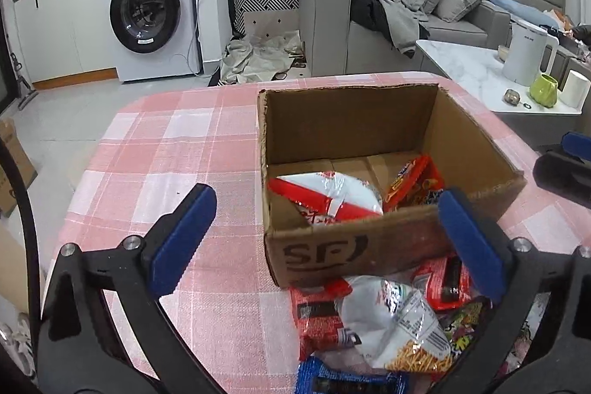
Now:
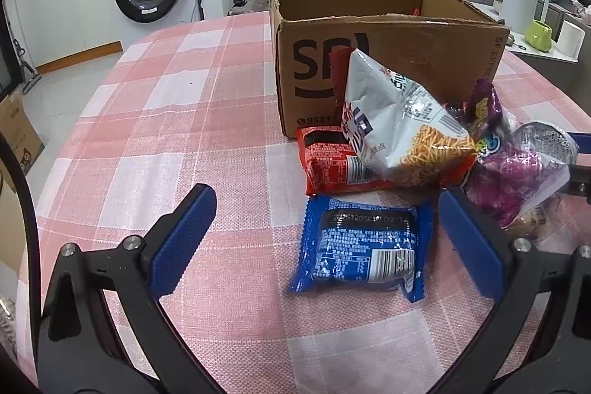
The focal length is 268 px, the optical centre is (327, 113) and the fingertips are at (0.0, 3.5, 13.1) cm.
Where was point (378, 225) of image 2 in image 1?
[361, 393]
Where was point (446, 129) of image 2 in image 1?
[431, 346]
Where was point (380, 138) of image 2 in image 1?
[367, 349]
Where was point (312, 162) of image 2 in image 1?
[304, 337]
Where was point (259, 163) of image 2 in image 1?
[253, 311]
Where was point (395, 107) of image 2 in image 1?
[387, 328]
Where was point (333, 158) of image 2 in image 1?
[324, 333]
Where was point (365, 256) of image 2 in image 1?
out of view
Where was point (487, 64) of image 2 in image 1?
[500, 208]
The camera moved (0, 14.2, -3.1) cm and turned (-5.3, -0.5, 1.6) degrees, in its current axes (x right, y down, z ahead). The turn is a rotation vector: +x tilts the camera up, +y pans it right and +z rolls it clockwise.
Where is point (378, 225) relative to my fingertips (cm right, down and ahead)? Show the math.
Match in image 1: (361, 393)
Lens distortion: too large to triangulate
Estimated depth ≈ 17.9 cm
Right of the camera ≈ 3.7 cm
Down from the camera ≈ 8.2 cm
Offset = (right, down, depth) - fingertips = (3.7, 8.2, 17.9) - (0.0, 3.5, 13.1) = (3.7, 4.7, 4.8) cm
Would the fingertips close on that exact spot? no
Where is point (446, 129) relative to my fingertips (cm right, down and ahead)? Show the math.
Match in image 1: (431, 346)
Lens distortion: too large to triangulate
Estimated depth ≈ 16.9 cm
Right of the camera ≈ 8.1 cm
Down from the camera ≈ 1.1 cm
Offset = (right, down, depth) - fingertips = (8.1, 1.1, 16.9) - (0.0, 3.5, 13.1) = (8.1, -2.4, 3.8) cm
Would the fingertips close on that exact spot? no
